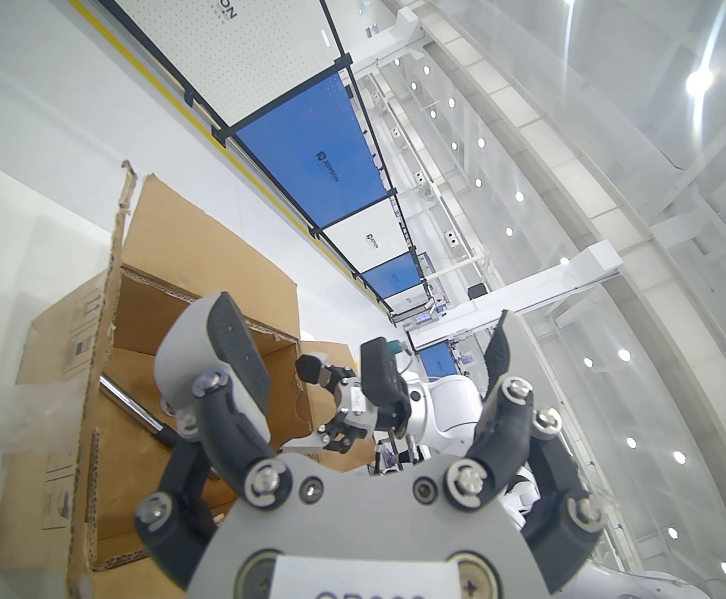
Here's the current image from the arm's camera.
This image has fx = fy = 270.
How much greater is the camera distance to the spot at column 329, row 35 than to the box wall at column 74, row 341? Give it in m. About 1.48 meters further away.
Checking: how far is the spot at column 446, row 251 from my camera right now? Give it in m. I'd estimate 7.20 meters.
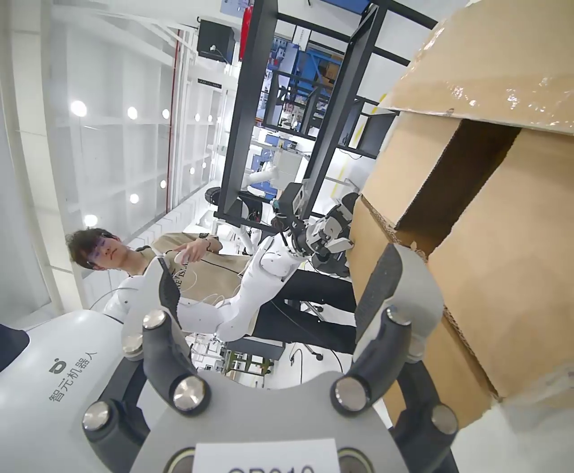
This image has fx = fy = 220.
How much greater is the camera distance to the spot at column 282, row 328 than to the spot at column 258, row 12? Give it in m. About 0.31 meters further away.
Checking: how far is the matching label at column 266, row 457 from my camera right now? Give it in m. I'd estimate 0.05 meters.
